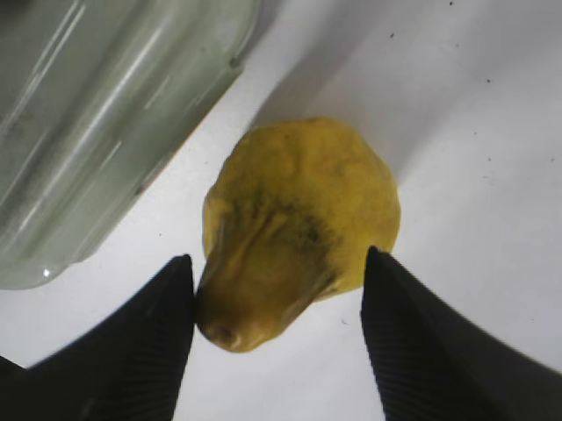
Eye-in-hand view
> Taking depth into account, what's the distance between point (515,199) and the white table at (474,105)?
47mm
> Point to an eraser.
eraser not visible
